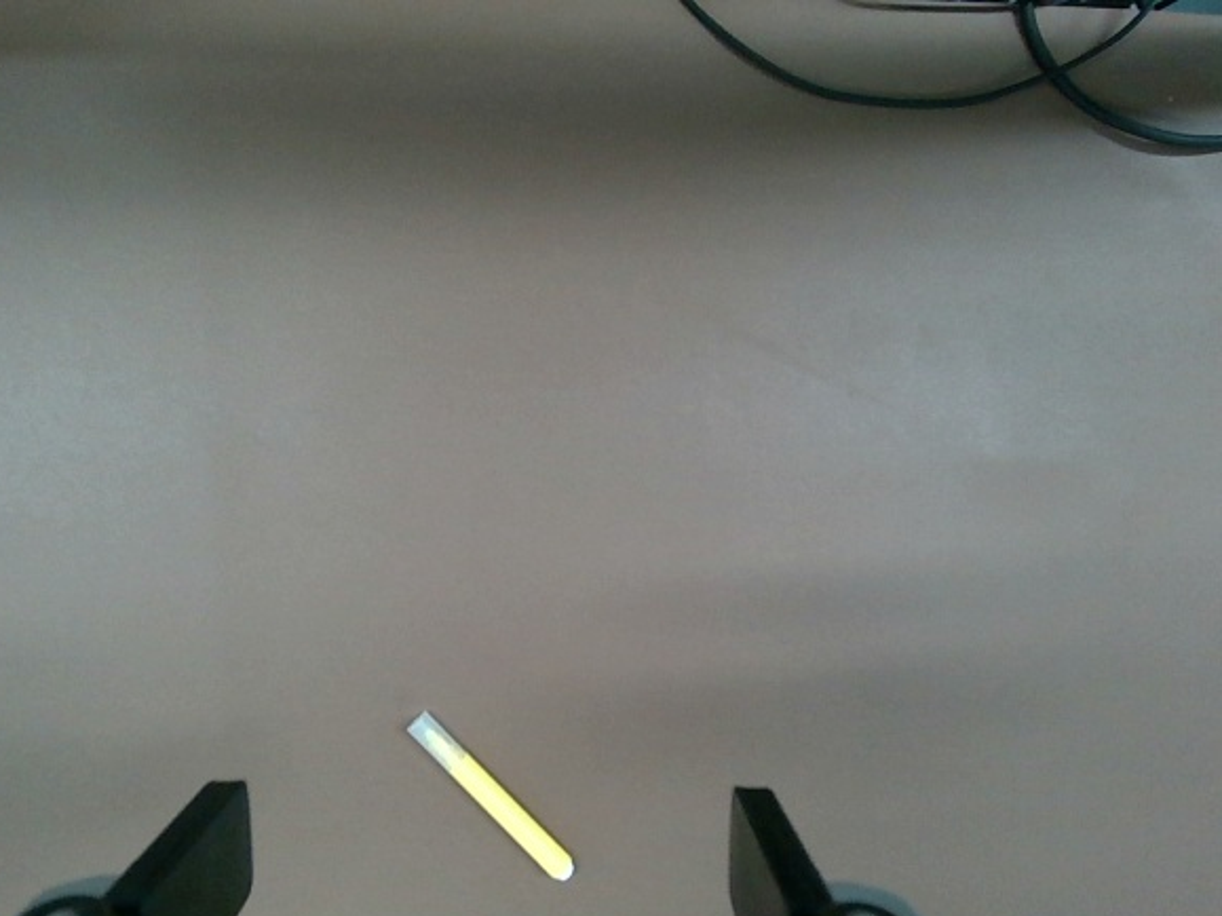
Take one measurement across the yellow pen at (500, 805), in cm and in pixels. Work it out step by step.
Real size ≈ 13.5 cm
Endpoints: (415, 720), (571, 876)
Apparent size = √((571 − 415)² + (876 − 720)²) = 221 px
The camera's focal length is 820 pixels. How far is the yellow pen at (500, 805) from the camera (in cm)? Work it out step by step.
Distance = focal length × real size / apparent size = 820 × 13.5 / 221 = 50.1 cm
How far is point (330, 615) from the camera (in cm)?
47.4
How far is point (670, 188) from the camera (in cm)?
49.0
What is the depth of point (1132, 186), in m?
0.52
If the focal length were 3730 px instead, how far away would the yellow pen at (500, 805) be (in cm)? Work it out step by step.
Distance = focal length × real size / apparent size = 3730 × 13.5 / 221 = 227.9 cm
